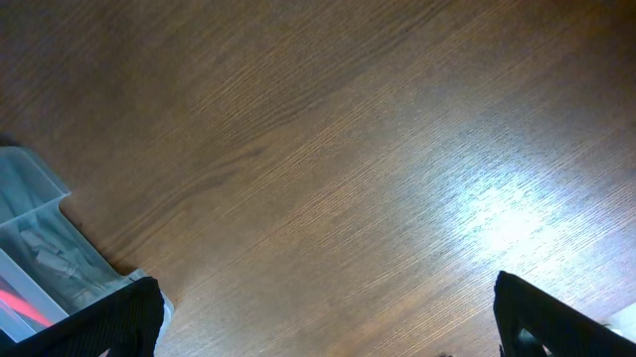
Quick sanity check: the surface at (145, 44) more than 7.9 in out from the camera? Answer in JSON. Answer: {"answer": true}
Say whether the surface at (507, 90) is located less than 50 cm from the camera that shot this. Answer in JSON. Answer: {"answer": true}
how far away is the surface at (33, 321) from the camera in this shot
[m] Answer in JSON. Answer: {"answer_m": 0.308}
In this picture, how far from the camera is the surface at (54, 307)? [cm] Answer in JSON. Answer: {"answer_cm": 31.2}
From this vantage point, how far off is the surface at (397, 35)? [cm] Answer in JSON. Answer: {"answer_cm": 29.5}
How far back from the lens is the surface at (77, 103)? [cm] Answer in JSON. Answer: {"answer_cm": 31.5}
